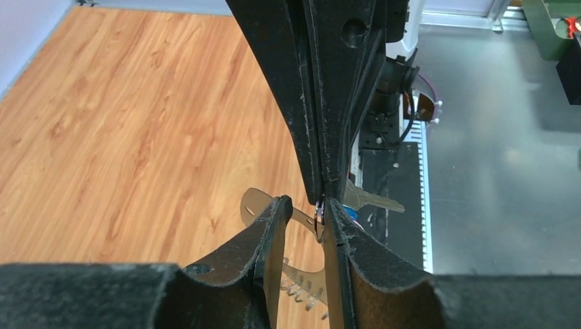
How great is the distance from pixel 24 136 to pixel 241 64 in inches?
16.91

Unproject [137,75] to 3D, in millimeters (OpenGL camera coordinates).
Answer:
(-317, 184, -708)

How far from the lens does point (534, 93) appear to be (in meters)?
0.625

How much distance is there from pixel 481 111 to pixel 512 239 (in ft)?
0.813

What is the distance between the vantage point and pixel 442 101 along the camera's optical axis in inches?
24.75

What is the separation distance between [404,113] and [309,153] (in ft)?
1.728

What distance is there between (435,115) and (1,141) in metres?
0.804

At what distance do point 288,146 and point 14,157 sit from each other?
495mm

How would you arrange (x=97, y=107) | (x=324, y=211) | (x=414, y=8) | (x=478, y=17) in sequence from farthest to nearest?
(x=478, y=17) > (x=97, y=107) > (x=414, y=8) > (x=324, y=211)

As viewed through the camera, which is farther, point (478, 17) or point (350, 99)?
point (478, 17)

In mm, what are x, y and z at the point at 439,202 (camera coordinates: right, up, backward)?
(238, -61, -524)

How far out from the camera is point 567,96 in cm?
61.4

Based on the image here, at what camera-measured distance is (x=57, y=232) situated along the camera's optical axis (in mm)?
543

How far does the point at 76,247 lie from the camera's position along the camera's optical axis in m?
0.527

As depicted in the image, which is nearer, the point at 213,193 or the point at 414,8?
the point at 414,8

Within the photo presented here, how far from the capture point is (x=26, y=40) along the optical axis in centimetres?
75.8

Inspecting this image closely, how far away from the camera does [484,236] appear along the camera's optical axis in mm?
493

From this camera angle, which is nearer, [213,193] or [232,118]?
[213,193]

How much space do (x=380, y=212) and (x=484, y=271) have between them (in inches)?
6.57

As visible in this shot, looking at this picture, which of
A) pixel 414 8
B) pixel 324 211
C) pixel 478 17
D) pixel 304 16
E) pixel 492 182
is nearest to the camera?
pixel 304 16

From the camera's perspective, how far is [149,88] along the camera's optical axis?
689mm

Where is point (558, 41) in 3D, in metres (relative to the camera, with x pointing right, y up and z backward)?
(0.523, 0.239, -0.623)

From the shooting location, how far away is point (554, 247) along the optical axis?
18.77 inches
